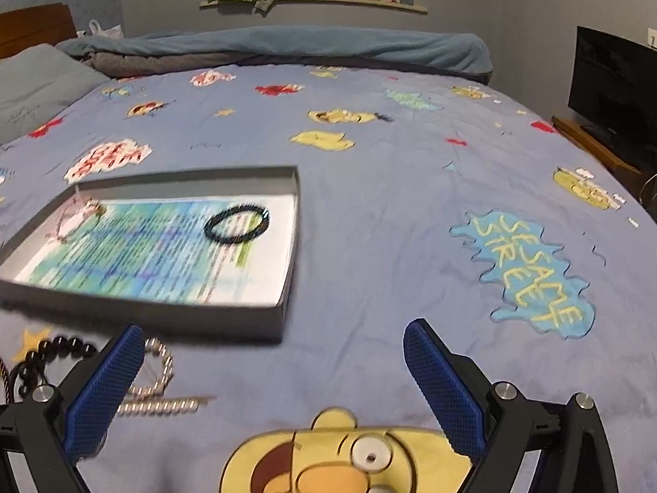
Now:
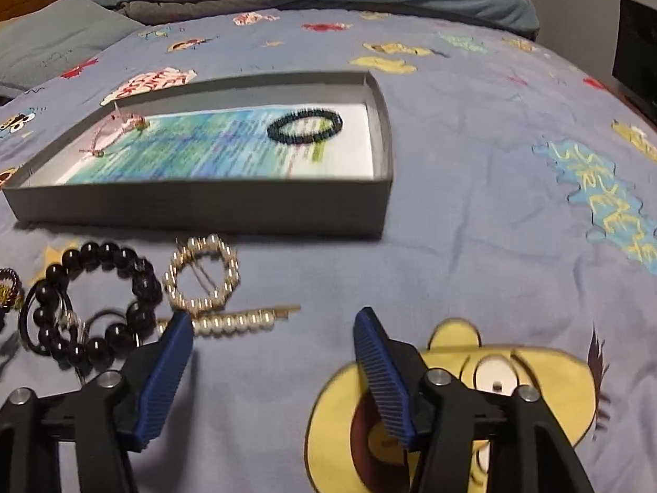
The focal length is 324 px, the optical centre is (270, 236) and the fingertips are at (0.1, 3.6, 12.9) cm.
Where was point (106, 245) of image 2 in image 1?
[73, 339]
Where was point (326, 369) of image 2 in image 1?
[233, 441]
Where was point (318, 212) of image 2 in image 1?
[230, 326]
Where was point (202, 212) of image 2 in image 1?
[146, 318]
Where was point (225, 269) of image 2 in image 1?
[163, 365]
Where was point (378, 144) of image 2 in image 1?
[291, 252]
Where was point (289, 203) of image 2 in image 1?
[210, 318]
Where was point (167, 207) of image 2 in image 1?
[120, 312]
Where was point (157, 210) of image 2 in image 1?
[111, 314]
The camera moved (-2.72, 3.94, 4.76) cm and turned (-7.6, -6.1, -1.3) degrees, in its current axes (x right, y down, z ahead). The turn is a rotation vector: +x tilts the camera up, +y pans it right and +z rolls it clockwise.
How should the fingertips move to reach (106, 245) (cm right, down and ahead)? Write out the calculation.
In image 1: (73, 339)
Lens distortion: too large to triangulate
Depth ~ 17.2 cm
Right of the camera ~ -9.6 cm
Down from the camera ~ 0.5 cm
From the fingertips = (right, down, depth) - fingertips = (-9.6, 0.5, 17.2) - (0.1, 3.6, 12.9) = (-9.7, -3.1, 4.3) cm
Is that point where the fingertips would close? no
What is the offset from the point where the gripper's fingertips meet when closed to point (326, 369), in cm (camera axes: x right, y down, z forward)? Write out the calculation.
In image 1: (233, 441)
Lens distortion: too large to triangulate
Depth ~ 11.8 cm
Right of the camera ~ 2.2 cm
Down from the camera ~ 5.2 cm
From the fingertips = (right, down, depth) - fingertips = (2.2, 5.2, 11.8) - (0.1, 3.6, 12.9) = (2.1, 1.6, -1.1) cm
Is that point where the fingertips would close? maybe
